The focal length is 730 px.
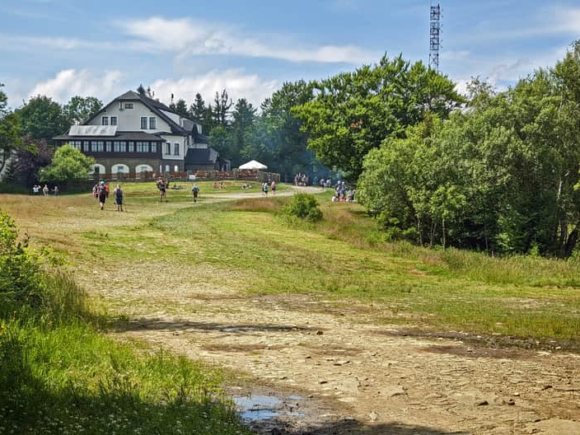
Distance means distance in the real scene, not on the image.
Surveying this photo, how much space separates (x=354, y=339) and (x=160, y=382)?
236 inches

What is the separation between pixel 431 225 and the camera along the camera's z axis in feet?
171

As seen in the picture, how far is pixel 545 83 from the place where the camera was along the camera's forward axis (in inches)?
1976

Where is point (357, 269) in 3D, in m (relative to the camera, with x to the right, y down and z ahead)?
(3.08, 2.40, 33.59)

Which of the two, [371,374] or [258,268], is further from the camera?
[258,268]

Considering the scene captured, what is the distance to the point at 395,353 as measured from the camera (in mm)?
14308

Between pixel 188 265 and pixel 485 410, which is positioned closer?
pixel 485 410

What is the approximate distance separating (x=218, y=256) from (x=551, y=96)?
26541 mm

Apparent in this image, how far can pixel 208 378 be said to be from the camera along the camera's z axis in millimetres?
11628

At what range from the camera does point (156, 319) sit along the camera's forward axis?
17.8m

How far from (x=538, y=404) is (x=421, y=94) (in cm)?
5921

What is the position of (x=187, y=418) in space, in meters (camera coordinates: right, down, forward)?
(-1.25, 2.46, 8.96)

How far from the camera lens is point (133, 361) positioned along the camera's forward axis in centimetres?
1189

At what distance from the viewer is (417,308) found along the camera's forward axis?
71.7 feet

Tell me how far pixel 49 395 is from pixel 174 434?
2.00 meters

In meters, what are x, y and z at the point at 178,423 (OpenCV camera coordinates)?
(-1.32, 2.43, 8.68)

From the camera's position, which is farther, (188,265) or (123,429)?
(188,265)

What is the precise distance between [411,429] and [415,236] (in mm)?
43725

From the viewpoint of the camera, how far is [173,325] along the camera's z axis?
16944 millimetres

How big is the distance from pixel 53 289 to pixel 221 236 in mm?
24877

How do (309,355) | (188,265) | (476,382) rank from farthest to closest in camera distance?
(188,265) > (309,355) > (476,382)

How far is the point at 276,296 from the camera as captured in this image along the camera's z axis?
23985 millimetres

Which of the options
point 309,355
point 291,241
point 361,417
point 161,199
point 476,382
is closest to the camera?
point 361,417
